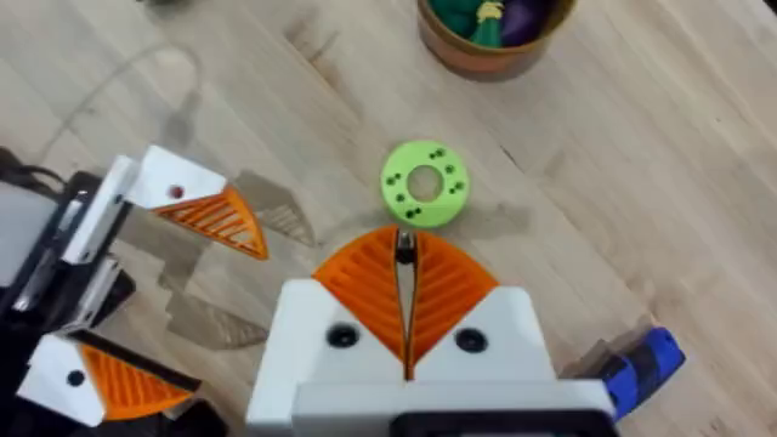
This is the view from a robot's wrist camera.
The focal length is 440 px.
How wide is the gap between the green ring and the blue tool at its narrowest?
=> 21.8 centimetres
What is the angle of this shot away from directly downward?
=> 4 degrees
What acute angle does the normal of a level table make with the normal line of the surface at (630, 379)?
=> 11 degrees
